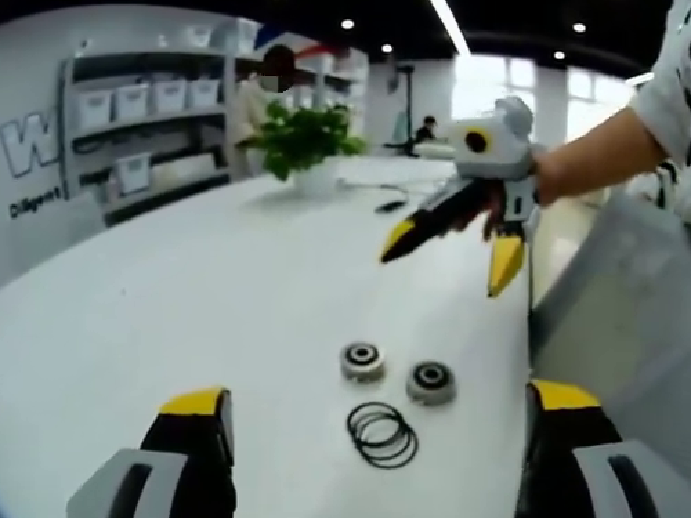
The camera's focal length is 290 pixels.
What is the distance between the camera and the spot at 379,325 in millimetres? 327
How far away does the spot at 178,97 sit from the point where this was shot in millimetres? 1803
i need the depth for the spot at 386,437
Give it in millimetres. 195
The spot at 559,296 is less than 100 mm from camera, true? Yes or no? No
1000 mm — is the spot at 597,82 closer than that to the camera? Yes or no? No
